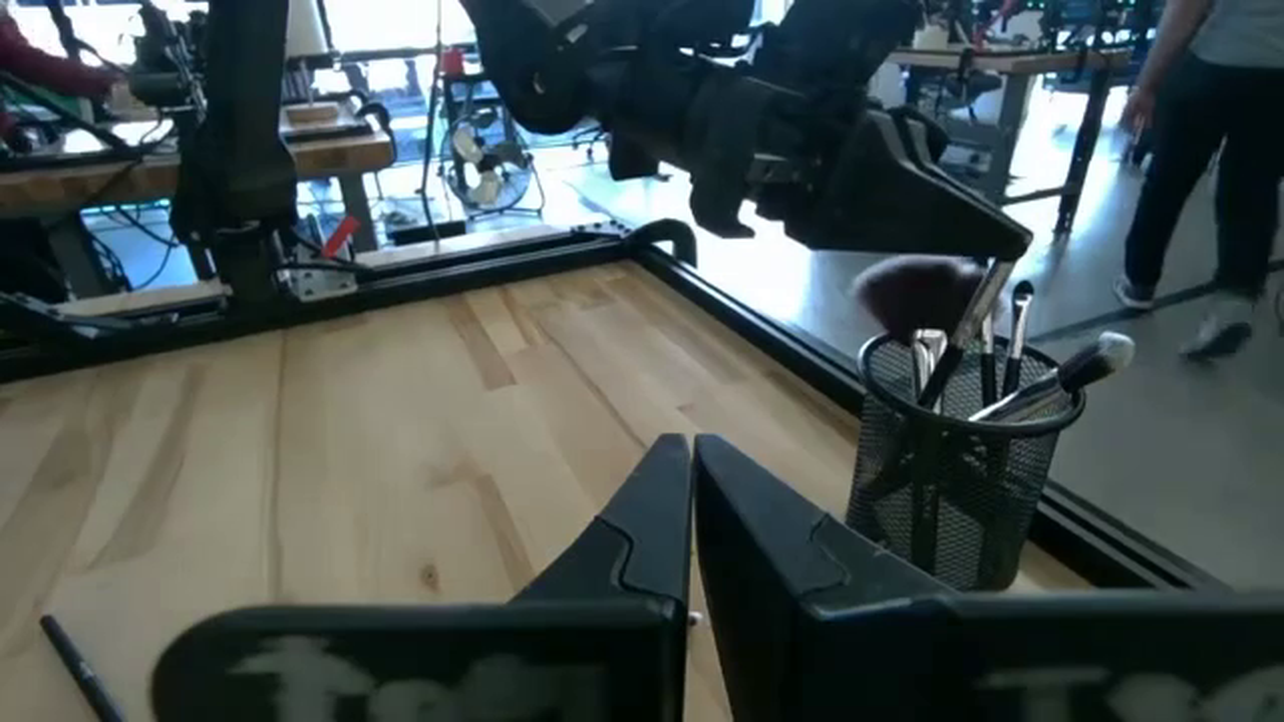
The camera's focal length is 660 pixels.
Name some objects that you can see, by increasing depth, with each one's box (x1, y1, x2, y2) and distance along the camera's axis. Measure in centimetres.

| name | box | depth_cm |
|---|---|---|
| makeup brush | [969, 331, 1136, 423] | 23.0 |
| black mesh cup | [847, 335, 1085, 592] | 27.5 |
| black pen | [38, 614, 124, 722] | 27.8 |
| wooden workbench | [0, 265, 859, 722] | 41.5 |
| wooden workbench | [0, 132, 393, 217] | 135.3 |
| wooden workbench | [887, 46, 1132, 74] | 290.6 |

